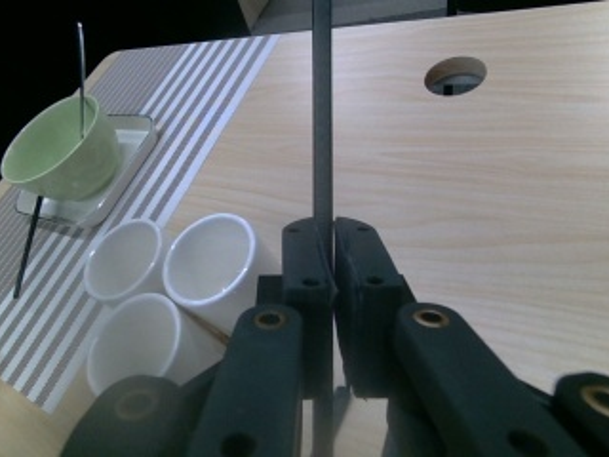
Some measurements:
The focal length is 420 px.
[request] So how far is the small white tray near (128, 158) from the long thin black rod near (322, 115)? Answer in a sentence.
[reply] The segment joining the small white tray near (128, 158) and the long thin black rod near (322, 115) has a length of 40 centimeters.
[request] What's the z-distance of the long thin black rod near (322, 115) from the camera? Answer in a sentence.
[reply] The depth of the long thin black rod near (322, 115) is 11 centimeters.
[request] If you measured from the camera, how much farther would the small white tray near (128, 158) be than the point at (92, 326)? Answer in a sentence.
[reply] With the point at (92, 326) set to zero depth, the small white tray near (128, 158) sits at 11 centimeters.
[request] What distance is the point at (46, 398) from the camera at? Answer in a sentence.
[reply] In camera coordinates, the point at (46, 398) has a depth of 32 centimeters.
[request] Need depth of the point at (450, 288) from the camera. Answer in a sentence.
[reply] The image puts the point at (450, 288) at a depth of 26 centimeters.
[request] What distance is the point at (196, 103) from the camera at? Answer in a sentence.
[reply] Measured from the camera, the point at (196, 103) is 47 centimeters away.
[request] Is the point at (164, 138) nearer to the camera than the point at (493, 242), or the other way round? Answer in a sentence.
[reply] Of the point at (493, 242) and the point at (164, 138), the camera is closer to the point at (493, 242).
